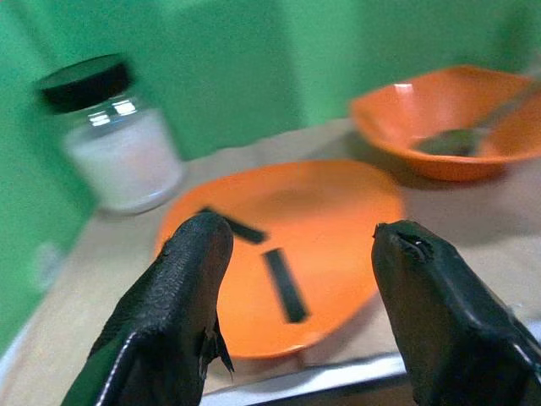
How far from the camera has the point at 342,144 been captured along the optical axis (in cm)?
43.6

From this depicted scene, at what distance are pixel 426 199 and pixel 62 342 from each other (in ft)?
1.16

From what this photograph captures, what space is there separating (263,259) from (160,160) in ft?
0.62

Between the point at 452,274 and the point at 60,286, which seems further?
the point at 60,286

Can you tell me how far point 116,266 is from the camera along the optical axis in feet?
1.16

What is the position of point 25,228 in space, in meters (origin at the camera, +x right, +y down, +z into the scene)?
(-0.250, 0.026, 0.344)

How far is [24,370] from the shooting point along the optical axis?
0.929 feet

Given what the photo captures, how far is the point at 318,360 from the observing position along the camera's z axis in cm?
23.6

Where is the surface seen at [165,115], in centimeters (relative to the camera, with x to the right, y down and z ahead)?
(-14.4, -11.5, 45.4)

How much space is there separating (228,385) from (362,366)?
0.301ft

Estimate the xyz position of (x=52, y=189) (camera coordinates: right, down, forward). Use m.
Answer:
(-0.247, -0.016, 0.382)

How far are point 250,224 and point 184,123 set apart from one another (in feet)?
0.65

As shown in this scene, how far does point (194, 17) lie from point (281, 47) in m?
0.11

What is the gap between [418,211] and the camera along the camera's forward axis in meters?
0.32

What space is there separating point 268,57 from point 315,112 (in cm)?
9.7

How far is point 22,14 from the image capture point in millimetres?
378

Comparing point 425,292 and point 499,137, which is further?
point 499,137

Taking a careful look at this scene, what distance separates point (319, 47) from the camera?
1.392 feet

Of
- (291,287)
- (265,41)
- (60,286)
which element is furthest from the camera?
(265,41)

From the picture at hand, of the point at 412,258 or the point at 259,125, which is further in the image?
the point at 259,125

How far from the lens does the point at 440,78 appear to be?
0.41 meters

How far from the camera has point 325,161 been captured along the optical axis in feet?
1.28

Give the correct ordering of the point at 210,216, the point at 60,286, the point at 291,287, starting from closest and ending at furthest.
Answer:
the point at 210,216, the point at 291,287, the point at 60,286
